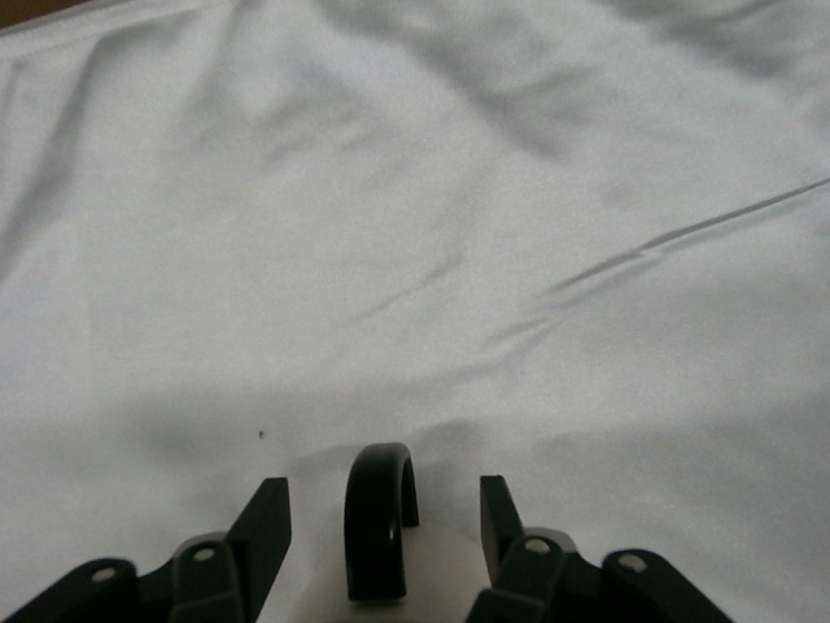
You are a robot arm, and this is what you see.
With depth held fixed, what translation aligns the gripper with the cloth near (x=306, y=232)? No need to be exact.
To point right at the cloth, I need to shift 36 mm to the left and 88 mm up.
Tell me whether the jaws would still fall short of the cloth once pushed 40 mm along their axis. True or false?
True.
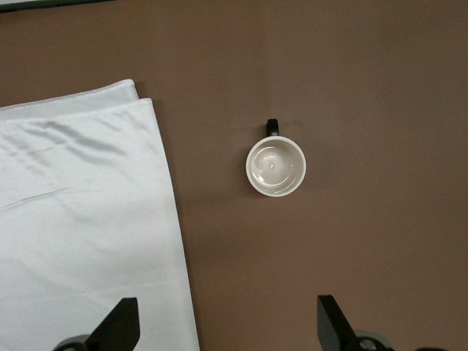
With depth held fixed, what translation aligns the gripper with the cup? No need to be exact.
To point right at the cup, I need to shift 63 mm to the right and 58 mm up.
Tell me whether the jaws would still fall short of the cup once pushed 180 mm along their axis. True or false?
True.
